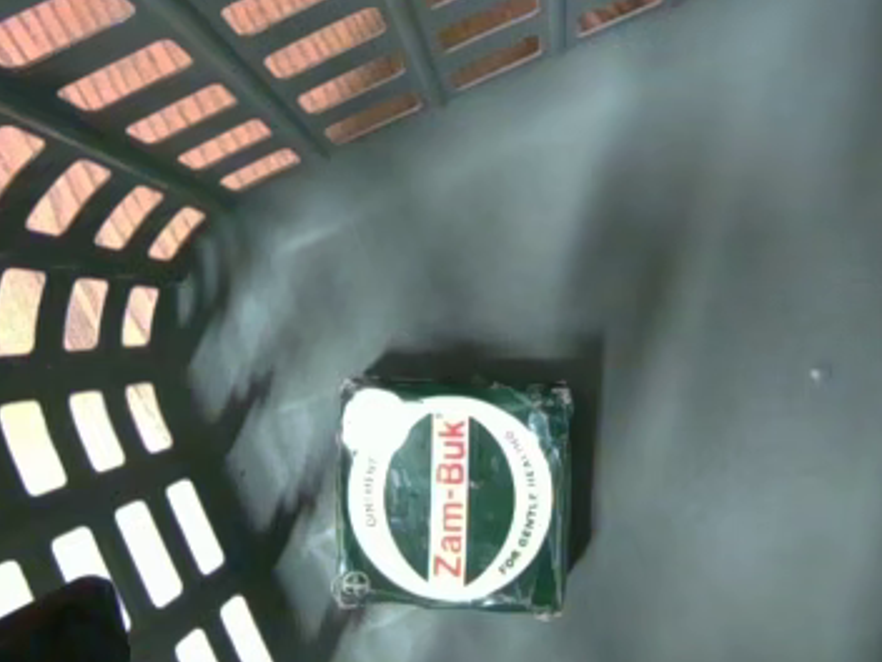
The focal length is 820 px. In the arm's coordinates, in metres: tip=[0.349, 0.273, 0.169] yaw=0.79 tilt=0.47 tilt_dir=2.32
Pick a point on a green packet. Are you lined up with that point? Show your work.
Green packet: pixel (452, 447)
Going straight down, the gripper lands at: (504, 468)
Gap right in the picture ≈ -0.014 m
Gap up in the picture ≈ 0.006 m
Picture right, in the arm's axes = (cos(yaw), sin(yaw)) = (cos(0.79), sin(0.79)) = (0.704, 0.710)
Picture up, in the arm's axes = (-sin(yaw), cos(yaw)) = (-0.710, 0.704)
Move = gap right * picture right + gap up * picture up = -0.014 * (0.704, 0.710) + 0.006 * (-0.710, 0.704) = (-0.014, -0.006) m
New position = tip + move = (0.349, 0.273) + (-0.014, -0.006) = (0.335, 0.267) m
Distance to move = sqrt((-0.014)^2 + (-0.006)^2) = 0.015 m
Lined up (within 0.02 m)? 0.015 < 0.02, so yes
